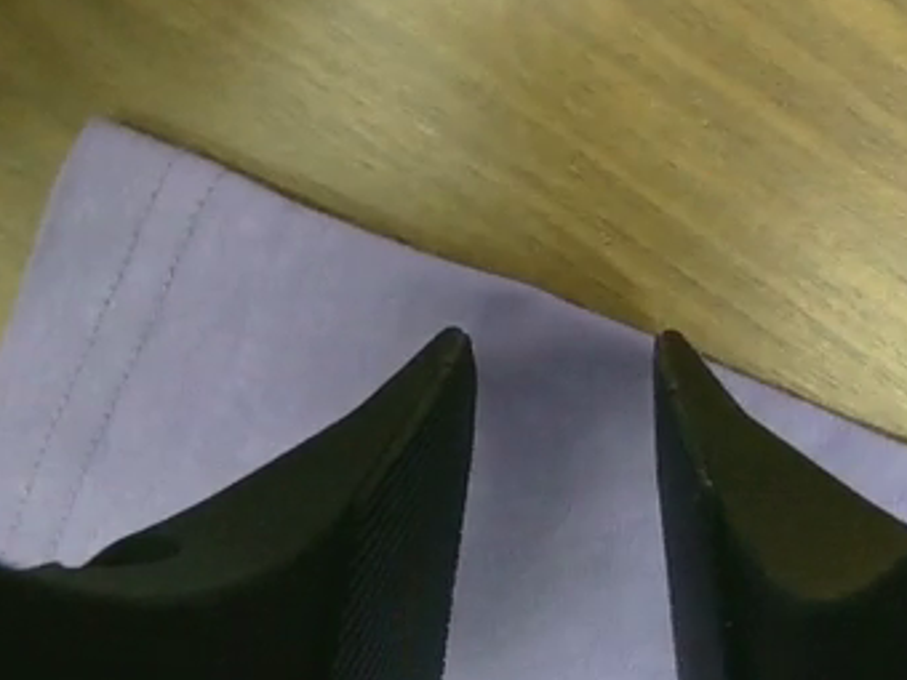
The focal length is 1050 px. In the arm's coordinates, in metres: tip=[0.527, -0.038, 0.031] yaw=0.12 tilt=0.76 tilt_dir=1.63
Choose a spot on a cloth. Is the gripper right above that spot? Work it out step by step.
Cloth: pixel (201, 321)
Spot straight below the gripper: (556, 341)
Offset right in the picture ≈ -0.054 m
Offset up in the picture ≈ 0.004 m
Picture right, in the arm's axes = (cos(yaw), sin(yaw)) = (cos(0.12), sin(0.12)) = (0.993, 0.120)
Picture up, in the arm's axes = (-sin(yaw), cos(yaw)) = (-0.120, 0.993)
Move = offset right × picture right + offset up × picture up = -0.054 × (0.993, 0.120) + 0.004 × (-0.120, 0.993) = (-0.054, -0.003) m
Goal = tip + move = (0.527, -0.038) + (-0.054, -0.003) = (0.473, -0.041) m
Distance to move = √((-0.054)² + (-0.003)²) = 0.054 m
Lined up (within 0.02 m)? 0.054 ≥ 0.02, so no
